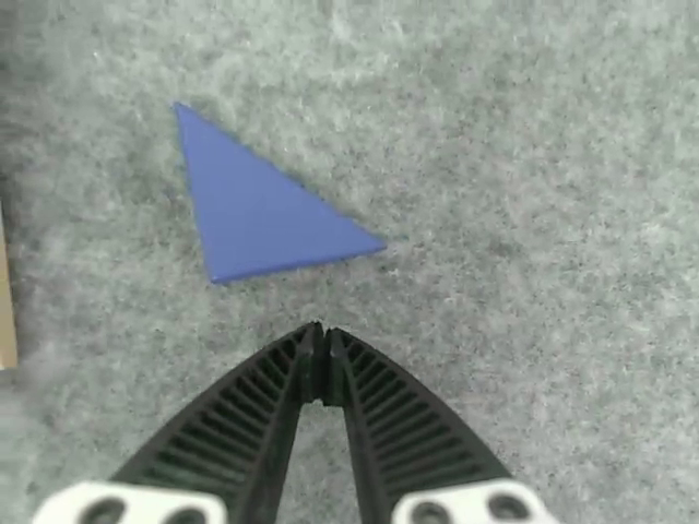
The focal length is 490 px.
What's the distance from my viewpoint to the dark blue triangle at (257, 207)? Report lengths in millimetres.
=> 128 millimetres.
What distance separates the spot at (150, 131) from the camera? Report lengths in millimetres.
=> 134 millimetres.
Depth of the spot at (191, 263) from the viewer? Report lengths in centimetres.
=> 13.3 centimetres.
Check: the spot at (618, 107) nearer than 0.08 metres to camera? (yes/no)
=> No.
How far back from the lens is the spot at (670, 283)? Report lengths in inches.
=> 6.2 inches.
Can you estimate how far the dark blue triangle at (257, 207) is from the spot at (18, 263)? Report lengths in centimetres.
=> 6.2 centimetres.
